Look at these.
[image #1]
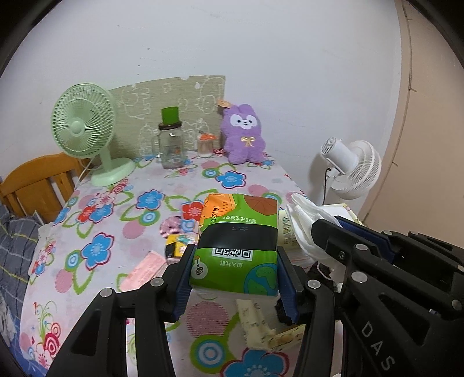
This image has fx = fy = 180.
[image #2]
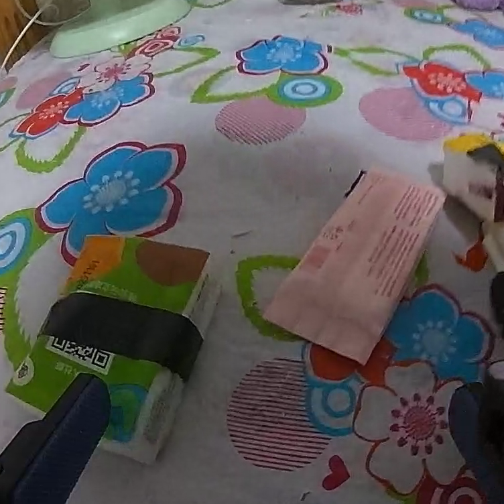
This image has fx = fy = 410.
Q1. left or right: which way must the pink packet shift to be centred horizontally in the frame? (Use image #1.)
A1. right

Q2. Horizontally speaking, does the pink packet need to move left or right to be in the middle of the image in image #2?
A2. left

